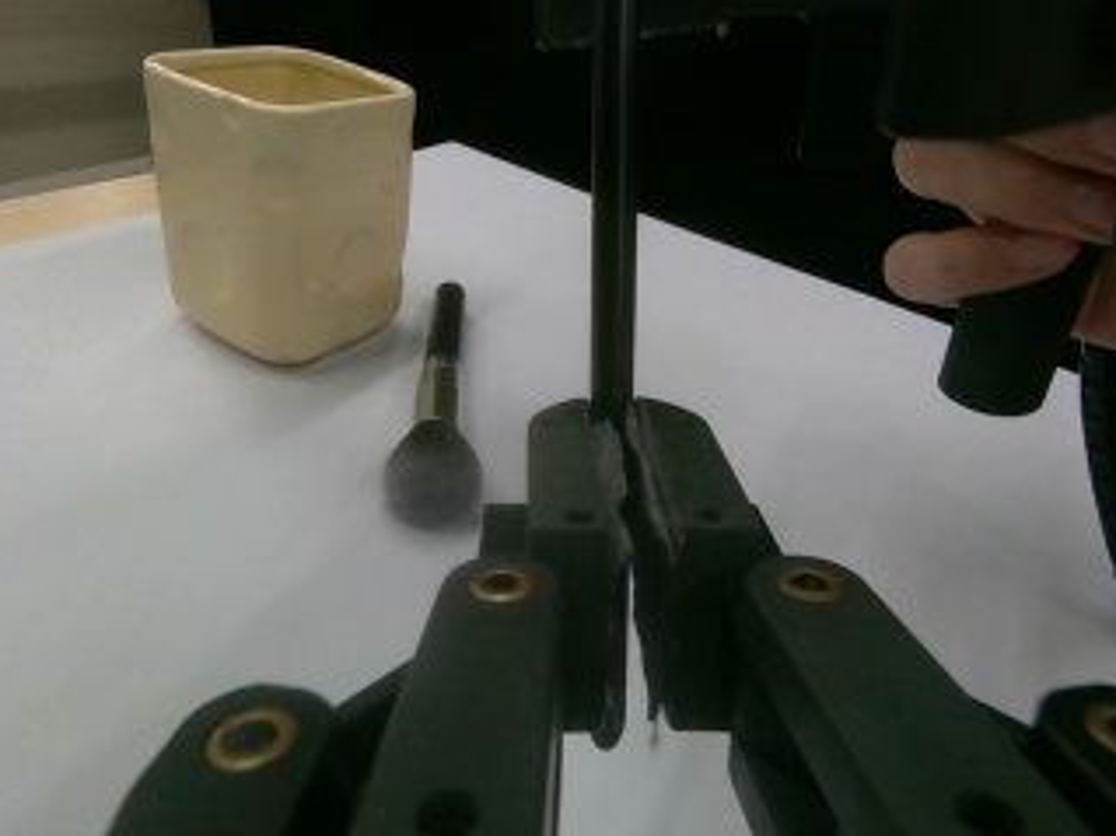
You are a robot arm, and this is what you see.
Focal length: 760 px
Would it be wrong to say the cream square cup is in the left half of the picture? no
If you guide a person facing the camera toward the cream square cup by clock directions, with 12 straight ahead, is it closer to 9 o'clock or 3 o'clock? 3 o'clock
